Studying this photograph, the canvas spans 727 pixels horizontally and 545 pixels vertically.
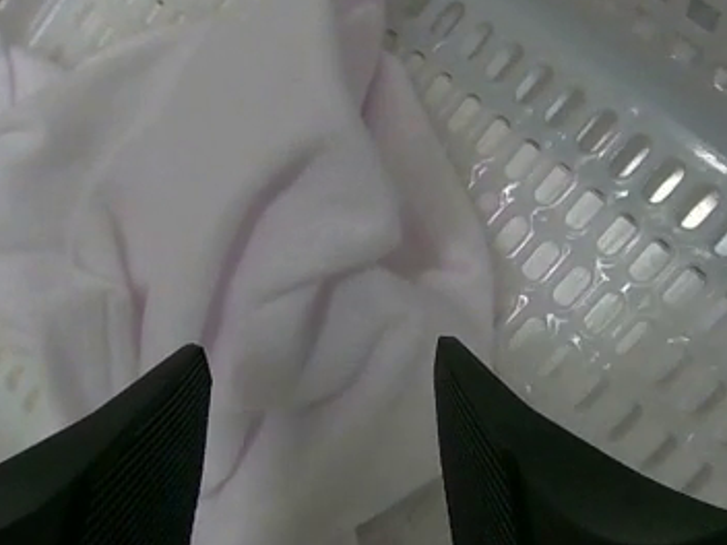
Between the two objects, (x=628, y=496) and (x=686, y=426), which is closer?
(x=628, y=496)

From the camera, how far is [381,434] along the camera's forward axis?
18.5 centimetres

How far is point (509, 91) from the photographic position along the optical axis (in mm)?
199

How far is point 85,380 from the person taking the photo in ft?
0.64

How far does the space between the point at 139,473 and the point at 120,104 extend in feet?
0.40

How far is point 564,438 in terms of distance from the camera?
99 mm

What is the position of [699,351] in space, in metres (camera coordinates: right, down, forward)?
(0.075, 0.018, 0.183)

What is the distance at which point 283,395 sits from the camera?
184 mm

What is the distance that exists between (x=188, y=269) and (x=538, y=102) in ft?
0.30

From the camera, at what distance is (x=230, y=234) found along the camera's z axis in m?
0.18

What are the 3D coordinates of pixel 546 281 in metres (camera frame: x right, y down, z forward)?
(0.043, 0.002, 0.195)

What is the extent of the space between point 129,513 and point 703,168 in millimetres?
144

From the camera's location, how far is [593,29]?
186 millimetres

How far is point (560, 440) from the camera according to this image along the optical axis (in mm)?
98

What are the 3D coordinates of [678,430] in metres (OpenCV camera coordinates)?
(0.070, 0.035, 0.184)

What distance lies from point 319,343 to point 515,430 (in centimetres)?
8.7

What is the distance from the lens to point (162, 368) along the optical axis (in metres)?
0.13

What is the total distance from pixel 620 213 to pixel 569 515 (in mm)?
130

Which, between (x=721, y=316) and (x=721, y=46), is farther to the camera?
(x=721, y=316)

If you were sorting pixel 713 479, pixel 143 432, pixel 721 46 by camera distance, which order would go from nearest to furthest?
pixel 143 432, pixel 721 46, pixel 713 479

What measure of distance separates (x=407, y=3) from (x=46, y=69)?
0.11 m

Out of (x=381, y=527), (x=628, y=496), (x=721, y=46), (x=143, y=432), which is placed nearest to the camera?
(x=628, y=496)

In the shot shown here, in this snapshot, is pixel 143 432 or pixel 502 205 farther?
pixel 502 205
